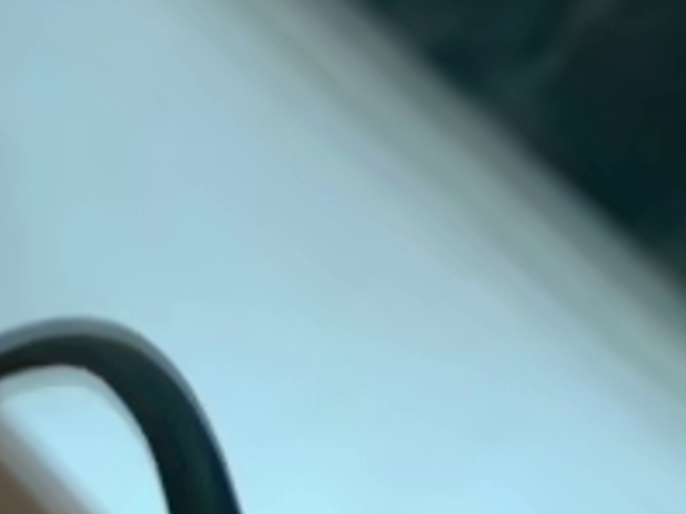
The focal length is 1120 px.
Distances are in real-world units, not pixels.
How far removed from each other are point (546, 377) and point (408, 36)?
0.241 metres

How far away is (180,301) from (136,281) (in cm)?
3.5

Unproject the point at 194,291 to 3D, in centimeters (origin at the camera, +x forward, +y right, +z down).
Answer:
(70.3, -9.4, 2.2)

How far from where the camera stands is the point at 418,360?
651 mm

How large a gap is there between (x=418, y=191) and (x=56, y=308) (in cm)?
27.9

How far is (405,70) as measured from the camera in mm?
688

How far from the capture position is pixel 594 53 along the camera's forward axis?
0.691 metres

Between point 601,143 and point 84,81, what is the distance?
1.056 ft

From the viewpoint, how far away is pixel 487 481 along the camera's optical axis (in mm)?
650

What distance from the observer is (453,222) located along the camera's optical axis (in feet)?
2.039

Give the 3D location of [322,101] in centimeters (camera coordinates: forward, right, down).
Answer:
(63.7, -1.3, -8.7)

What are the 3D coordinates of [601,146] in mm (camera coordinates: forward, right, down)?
(700, 155, -66)

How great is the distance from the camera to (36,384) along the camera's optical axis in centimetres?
78.1

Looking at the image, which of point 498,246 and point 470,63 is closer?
point 498,246

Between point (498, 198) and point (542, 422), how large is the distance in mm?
127

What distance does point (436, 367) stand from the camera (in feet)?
2.121

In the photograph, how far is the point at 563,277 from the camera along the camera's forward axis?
61.7 cm

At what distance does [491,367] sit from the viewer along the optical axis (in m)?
0.633

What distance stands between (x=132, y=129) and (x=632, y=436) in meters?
0.345
